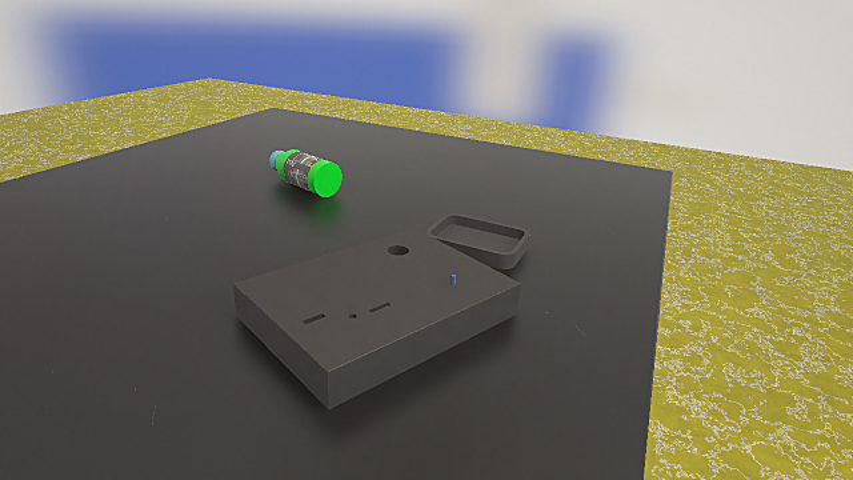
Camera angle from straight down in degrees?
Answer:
65 deg
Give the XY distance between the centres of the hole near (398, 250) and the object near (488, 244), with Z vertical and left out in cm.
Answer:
12.5 cm
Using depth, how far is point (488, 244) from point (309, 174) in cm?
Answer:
26.9 cm
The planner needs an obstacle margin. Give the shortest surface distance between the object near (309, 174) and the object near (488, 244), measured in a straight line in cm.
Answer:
17.8 cm
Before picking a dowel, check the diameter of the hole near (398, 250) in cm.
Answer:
2.2 cm
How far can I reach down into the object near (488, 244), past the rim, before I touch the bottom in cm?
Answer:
1.3 cm
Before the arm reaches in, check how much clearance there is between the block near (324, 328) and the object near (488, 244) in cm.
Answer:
2.2 cm
